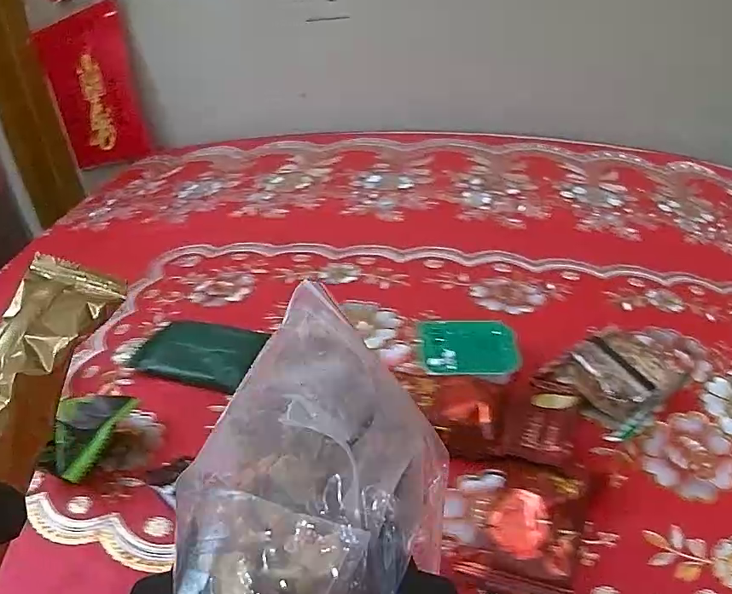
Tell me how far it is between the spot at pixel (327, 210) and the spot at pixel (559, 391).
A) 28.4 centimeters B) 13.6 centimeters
A
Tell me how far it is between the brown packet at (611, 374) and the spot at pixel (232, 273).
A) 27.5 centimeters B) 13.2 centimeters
A
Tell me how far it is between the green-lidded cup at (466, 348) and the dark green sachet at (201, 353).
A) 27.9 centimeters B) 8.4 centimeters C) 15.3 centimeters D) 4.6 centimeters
C
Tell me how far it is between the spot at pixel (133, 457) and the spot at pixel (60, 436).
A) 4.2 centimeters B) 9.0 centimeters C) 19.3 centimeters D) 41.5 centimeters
A
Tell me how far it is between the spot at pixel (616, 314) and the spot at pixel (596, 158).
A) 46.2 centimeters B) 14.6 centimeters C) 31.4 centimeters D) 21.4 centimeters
C
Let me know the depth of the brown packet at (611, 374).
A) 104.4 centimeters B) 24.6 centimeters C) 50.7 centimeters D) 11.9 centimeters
B
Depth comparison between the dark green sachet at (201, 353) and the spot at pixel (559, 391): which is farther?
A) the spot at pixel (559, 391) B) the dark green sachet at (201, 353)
B
